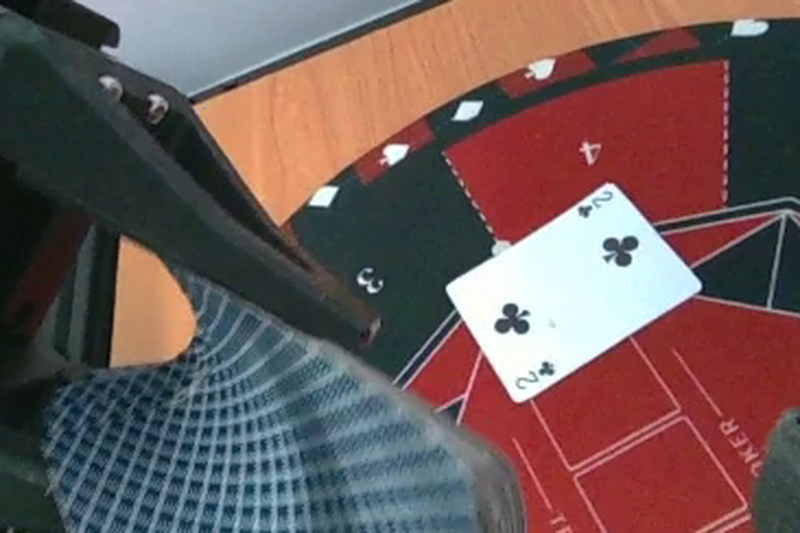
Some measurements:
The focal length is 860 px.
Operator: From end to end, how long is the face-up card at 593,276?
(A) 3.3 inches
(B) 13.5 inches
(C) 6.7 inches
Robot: (A) 3.3 inches
